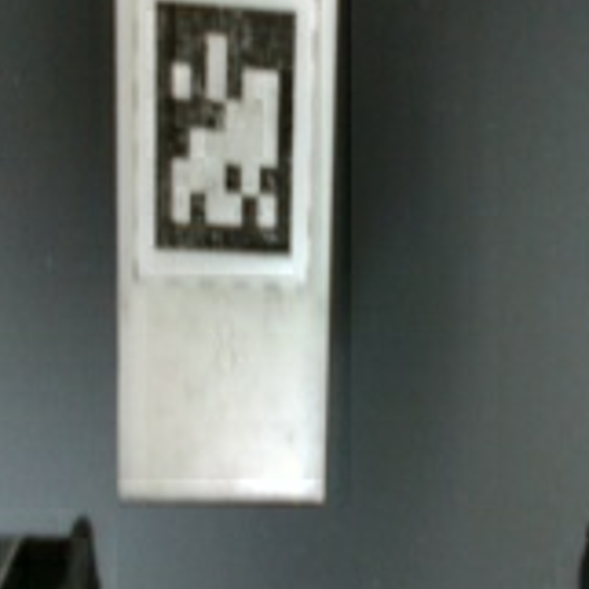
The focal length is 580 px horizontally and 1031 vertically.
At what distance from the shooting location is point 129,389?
0.086 m

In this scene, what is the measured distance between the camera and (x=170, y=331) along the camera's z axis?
0.085 m

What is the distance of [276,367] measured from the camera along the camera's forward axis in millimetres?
87

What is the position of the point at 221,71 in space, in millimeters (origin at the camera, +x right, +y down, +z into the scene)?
(-10, -18, 82)

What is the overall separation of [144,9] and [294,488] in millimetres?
45

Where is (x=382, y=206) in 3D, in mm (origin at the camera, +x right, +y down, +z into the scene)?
(18, -10, 115)

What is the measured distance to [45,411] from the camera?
0.116 m

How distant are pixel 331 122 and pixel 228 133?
1.5 cm

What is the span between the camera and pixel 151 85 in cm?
8.2

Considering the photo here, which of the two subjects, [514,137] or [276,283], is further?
[514,137]

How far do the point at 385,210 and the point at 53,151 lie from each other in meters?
0.065

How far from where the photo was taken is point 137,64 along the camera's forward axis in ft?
0.268

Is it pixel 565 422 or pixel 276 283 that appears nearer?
pixel 276 283

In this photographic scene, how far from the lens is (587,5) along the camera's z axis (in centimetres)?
11.4

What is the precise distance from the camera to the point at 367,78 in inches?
4.44

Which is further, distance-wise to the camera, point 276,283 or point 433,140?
point 433,140

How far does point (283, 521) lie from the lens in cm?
12.1

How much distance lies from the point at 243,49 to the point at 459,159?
0.172 feet

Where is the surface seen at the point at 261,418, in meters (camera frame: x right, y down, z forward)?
(-0.005, 0.011, 0.087)

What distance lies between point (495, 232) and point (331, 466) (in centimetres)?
4.3

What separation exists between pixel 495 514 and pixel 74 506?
0.087m
